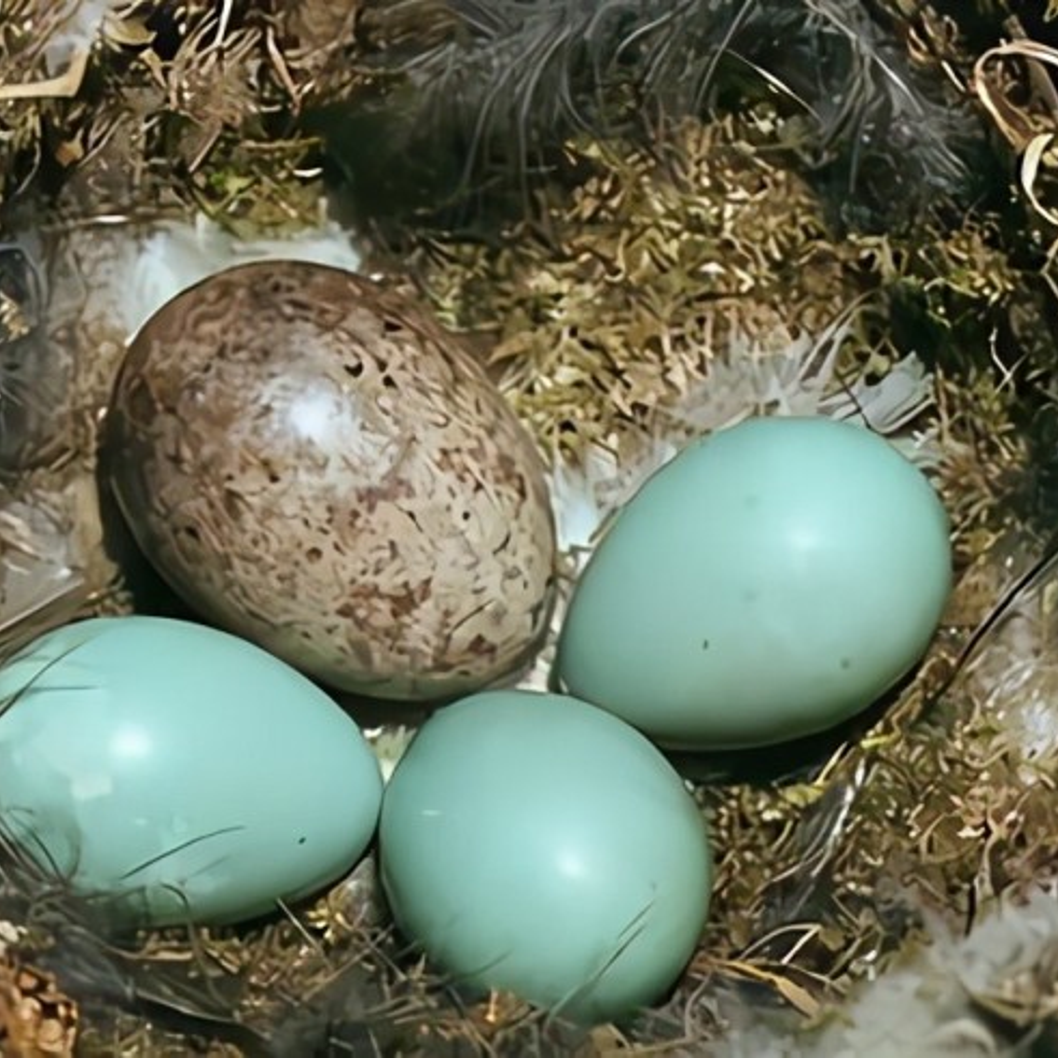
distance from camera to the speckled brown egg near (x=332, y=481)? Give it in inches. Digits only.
5.3
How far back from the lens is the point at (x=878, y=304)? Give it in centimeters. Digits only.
15.0
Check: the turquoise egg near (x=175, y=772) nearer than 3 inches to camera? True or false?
False.
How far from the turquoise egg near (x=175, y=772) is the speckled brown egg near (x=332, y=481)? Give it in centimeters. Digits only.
1.6
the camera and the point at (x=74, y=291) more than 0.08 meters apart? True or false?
True.
